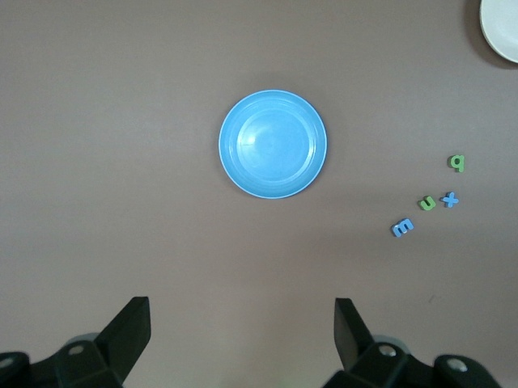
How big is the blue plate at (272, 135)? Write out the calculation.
Physical size ~ 19.9 cm
Edge pixels: (273, 90), (273, 198)
Apparent size = 198 - 90 = 108 px
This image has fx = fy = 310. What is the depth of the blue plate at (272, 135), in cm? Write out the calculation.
Distance from the camera = focal length * physical size / apparent size = 310 * 19.9 / 108 = 57.1 cm
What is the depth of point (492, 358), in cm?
64.3
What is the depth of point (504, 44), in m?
0.558
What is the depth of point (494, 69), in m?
0.572
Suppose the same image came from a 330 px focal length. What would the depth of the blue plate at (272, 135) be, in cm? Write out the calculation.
Distance from the camera = focal length * physical size / apparent size = 330 * 19.9 / 108 = 60.8 cm
